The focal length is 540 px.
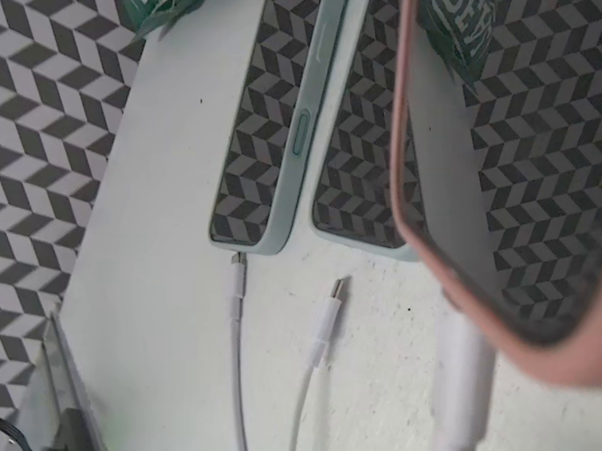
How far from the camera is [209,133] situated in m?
0.353

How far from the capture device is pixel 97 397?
1.296 ft

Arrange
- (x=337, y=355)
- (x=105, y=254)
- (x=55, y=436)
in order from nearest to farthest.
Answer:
(x=337, y=355) → (x=55, y=436) → (x=105, y=254)

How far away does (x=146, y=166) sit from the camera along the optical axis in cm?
44.4

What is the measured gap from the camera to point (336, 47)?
24.6cm

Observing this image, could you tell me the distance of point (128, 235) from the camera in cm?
43.4

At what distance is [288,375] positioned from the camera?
0.213 metres

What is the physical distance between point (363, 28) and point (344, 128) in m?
0.037

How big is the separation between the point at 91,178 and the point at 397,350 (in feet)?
1.641

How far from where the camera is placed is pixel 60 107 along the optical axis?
1.892ft

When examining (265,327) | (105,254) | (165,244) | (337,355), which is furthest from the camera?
(105,254)

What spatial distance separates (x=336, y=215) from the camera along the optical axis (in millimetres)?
200

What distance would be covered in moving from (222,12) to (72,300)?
0.951 feet

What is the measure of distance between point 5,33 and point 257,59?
36.9 cm

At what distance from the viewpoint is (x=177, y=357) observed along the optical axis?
0.303m

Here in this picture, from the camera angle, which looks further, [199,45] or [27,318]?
[27,318]

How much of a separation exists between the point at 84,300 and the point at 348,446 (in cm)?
37.8

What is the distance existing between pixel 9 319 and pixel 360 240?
52.6 cm

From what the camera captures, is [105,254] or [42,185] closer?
[105,254]

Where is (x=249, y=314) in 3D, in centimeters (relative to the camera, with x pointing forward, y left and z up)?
(25.2, 2.1, -3.9)

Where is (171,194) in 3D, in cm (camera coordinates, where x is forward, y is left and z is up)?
(38.0, 8.2, 1.7)

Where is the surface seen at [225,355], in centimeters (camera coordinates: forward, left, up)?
(26.0, 3.3, -5.9)

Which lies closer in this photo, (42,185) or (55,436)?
(55,436)
